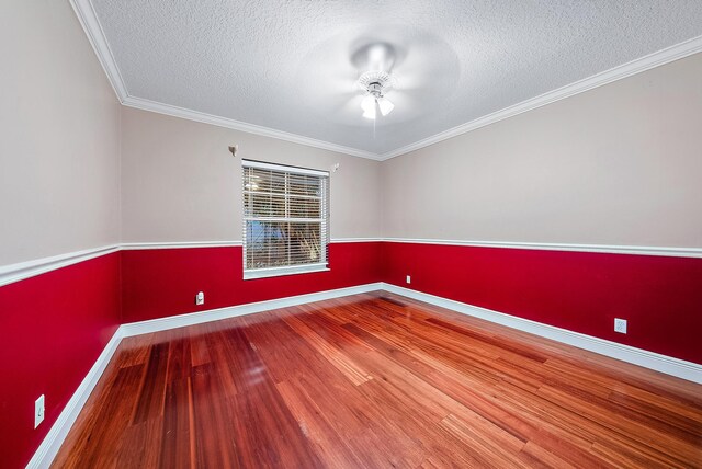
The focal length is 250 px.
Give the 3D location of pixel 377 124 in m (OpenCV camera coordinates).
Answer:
(0.35, -1.44, 3.23)

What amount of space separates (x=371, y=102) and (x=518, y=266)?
2.40 meters

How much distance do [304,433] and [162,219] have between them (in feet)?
8.60

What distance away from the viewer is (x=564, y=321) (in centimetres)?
246

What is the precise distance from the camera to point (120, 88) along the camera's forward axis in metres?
2.34

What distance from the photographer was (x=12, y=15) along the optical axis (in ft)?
3.23

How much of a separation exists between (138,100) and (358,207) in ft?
10.1

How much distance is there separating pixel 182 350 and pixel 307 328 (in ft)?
3.92

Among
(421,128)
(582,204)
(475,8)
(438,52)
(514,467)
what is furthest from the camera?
(421,128)

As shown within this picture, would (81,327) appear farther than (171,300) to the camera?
No

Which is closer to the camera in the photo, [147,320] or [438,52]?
[438,52]

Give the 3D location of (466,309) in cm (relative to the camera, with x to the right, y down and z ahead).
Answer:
(154, 100, 327)

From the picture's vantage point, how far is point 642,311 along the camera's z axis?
205 centimetres

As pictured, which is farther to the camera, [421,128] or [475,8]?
[421,128]

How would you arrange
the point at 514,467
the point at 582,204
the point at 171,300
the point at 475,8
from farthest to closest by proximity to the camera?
1. the point at 171,300
2. the point at 582,204
3. the point at 475,8
4. the point at 514,467

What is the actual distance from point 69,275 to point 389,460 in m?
2.05

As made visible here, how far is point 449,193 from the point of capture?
3484 millimetres

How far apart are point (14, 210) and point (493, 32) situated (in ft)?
9.21

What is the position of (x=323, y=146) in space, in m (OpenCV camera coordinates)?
(-0.44, -1.40, 3.90)

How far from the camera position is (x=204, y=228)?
299 centimetres

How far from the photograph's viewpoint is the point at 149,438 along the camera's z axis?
132 centimetres

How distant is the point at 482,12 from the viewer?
1579 millimetres

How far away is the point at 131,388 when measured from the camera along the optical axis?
1751 mm
